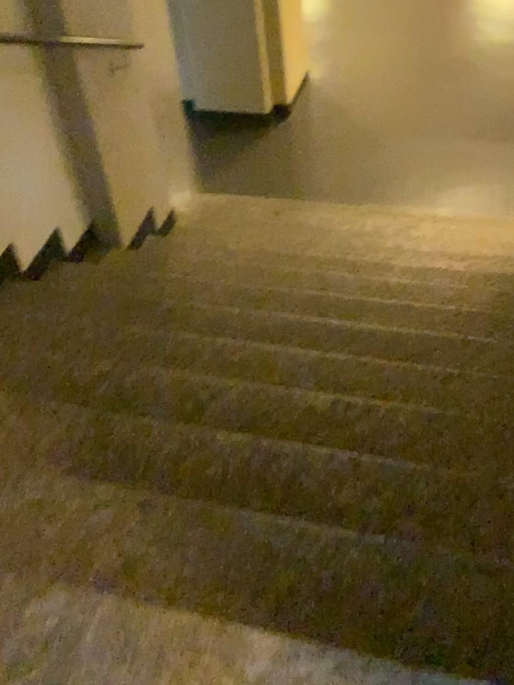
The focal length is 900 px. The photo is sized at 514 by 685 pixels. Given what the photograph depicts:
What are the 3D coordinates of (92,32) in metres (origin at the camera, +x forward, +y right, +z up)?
(3.59, -0.67, 1.26)

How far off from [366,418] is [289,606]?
0.85 m

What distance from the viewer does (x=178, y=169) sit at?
470 centimetres

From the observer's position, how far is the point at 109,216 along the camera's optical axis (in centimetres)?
406

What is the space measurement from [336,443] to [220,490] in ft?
1.19

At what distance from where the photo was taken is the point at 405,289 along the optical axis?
3.57 metres

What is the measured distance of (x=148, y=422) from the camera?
2.31m

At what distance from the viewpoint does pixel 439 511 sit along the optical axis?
6.18 feet

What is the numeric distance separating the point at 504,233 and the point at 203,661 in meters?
3.60

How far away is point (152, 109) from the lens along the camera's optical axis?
422cm

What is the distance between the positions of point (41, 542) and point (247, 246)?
2584mm

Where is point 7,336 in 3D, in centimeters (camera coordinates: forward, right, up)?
(285, -79, 2)

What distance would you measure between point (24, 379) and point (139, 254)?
1547mm

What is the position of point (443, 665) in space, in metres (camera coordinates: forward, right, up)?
(1.48, 0.30, -0.51)

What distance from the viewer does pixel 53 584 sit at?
1.63 m

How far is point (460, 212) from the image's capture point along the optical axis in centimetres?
497

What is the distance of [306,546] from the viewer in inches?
67.9
